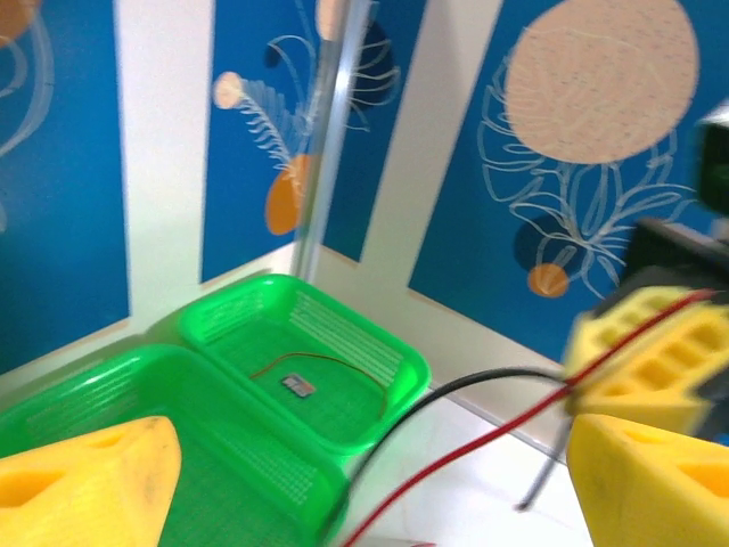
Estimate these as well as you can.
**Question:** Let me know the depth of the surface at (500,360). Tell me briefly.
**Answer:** Roughly 32.7 in from the viewpoint.

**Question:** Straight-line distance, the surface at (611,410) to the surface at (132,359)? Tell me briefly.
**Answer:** Close to 24.3 in.

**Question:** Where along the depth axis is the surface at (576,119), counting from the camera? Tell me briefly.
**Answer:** Around 25.3 in.

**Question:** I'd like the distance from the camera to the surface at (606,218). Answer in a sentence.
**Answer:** I'd estimate 26.1 in.

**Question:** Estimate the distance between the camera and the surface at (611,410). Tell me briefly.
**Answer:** Roughly 5.9 in from the viewpoint.

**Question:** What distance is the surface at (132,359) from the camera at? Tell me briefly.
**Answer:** Close to 24.1 in.

